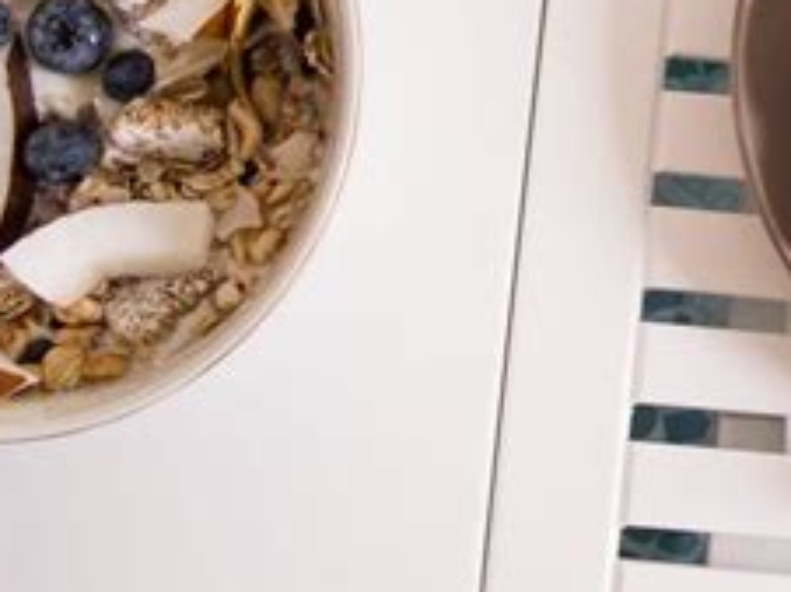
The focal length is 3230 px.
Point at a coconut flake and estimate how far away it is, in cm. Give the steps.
Location: (110, 246)
Endpoints: (8, 267), (208, 225)
Apparent span = √((208 - 8)² + (267 - 225)²) = 204 px
Real span ≈ 4.6 cm
Distance from the camera = focal length × real span / apparent span = 3230 × 4.6 / 204 = 72.8 cm
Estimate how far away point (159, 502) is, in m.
0.744
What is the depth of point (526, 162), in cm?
76.1
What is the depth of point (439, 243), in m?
0.755
